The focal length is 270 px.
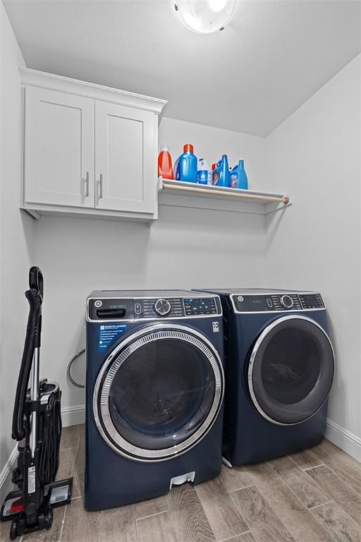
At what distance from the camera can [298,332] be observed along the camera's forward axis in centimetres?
159

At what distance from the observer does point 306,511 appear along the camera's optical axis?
1.22 meters

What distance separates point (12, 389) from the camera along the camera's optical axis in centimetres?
146

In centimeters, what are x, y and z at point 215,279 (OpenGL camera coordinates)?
(31, -7, -239)

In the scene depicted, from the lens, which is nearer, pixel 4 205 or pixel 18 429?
pixel 18 429

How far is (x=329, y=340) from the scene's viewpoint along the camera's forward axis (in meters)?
1.61

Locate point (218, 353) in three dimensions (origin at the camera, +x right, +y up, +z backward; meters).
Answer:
(0.20, -0.42, -1.37)

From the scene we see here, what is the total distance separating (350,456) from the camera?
160cm

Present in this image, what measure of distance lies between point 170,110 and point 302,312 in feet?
6.17

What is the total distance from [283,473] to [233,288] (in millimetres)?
1297

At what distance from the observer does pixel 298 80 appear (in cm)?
188

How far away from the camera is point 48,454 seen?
1.21 metres

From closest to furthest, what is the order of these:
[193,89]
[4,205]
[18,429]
[18,429] → [4,205] → [193,89]

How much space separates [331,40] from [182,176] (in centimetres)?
117

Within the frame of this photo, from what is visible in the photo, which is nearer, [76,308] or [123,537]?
[123,537]

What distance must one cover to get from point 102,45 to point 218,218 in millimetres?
1451

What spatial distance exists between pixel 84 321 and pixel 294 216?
1.88m

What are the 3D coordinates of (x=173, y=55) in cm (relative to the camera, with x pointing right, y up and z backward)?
(-4, 134, -166)

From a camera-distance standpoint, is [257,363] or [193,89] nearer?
[257,363]

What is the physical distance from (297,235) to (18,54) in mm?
2228

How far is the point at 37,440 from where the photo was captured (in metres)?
1.16

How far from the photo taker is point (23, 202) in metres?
1.60

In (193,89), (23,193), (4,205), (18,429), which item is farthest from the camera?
(193,89)
